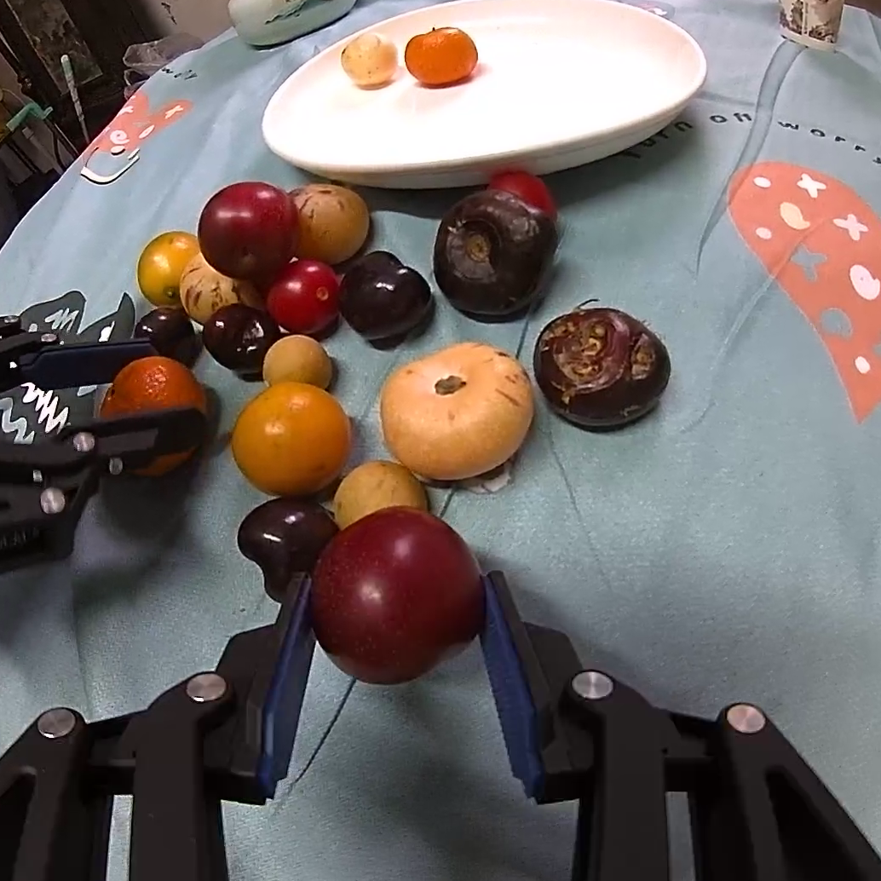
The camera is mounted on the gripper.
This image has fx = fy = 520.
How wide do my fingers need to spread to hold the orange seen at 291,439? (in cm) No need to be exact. 4
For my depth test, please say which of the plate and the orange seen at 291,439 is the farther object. plate
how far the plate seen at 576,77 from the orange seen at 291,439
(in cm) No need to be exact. 27
